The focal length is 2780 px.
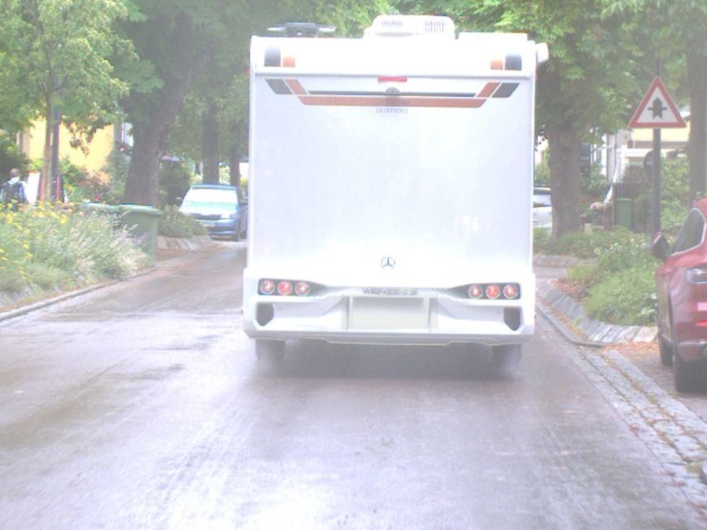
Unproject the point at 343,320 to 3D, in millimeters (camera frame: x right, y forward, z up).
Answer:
(-75, 20890, -409)

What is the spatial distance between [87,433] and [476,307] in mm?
4805

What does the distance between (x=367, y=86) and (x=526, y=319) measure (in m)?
2.11

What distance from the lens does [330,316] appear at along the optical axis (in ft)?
68.5

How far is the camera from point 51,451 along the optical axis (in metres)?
15.6

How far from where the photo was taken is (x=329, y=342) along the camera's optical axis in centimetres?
2091

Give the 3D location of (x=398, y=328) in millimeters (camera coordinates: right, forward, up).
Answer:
(337, 20869, -473)

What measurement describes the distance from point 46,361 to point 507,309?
445 cm

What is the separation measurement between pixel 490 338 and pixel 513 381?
15.3 inches

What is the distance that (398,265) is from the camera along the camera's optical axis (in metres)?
20.9

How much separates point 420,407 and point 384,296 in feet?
2.89

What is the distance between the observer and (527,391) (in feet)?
67.6

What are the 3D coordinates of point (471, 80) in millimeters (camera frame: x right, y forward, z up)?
(886, 20900, 1378)

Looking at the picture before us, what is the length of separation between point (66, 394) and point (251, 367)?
298cm

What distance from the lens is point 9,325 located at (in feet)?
93.7

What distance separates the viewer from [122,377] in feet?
70.1

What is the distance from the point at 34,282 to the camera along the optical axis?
3274cm

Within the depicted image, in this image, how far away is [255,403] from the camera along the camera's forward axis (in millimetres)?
19087
